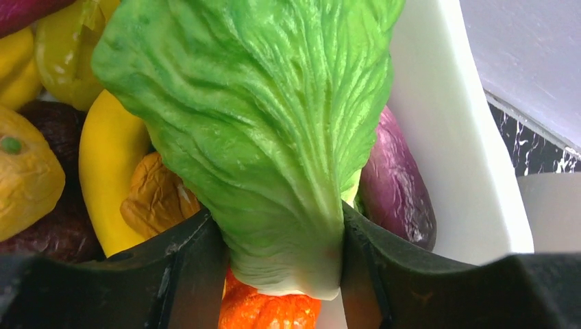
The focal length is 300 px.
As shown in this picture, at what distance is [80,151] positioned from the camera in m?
0.144

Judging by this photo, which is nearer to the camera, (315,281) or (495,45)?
(315,281)

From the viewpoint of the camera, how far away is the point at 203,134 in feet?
0.288

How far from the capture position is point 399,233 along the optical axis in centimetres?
19.4

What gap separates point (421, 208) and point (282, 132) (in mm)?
146

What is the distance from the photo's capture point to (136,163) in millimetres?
148

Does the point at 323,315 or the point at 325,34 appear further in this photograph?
the point at 323,315

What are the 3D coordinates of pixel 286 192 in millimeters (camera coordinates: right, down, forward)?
(0, 8, 94)

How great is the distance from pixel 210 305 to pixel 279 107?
8.0 cm

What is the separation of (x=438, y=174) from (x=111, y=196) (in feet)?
0.607

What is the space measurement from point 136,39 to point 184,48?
0.054ft

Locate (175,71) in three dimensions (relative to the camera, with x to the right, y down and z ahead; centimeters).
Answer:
(-3.1, -2.7, 8.4)

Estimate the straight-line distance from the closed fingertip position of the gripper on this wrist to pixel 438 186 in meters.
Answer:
0.108

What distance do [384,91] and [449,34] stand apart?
0.062 m

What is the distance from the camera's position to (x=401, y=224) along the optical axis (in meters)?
0.193

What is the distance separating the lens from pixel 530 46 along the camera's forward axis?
0.320 m

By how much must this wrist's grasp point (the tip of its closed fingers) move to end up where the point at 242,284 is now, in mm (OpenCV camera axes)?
(-24, 51, 27)

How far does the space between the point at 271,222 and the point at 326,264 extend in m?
0.031

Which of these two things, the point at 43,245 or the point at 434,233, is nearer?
the point at 43,245

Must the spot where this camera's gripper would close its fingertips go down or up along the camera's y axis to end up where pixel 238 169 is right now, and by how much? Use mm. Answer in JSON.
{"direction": "up", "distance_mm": 18}

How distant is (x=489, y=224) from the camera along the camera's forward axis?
0.174m

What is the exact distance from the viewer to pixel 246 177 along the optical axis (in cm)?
9.1

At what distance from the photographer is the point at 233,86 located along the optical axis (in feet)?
0.268

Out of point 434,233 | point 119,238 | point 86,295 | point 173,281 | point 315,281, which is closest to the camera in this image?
point 86,295

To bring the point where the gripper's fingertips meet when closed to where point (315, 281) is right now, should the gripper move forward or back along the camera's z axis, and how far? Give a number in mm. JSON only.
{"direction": "back", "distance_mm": 28}

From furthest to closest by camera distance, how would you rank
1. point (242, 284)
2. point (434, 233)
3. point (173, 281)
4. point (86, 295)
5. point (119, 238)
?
point (434, 233)
point (242, 284)
point (119, 238)
point (173, 281)
point (86, 295)

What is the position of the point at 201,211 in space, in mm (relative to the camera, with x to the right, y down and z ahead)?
(-34, 18, 119)
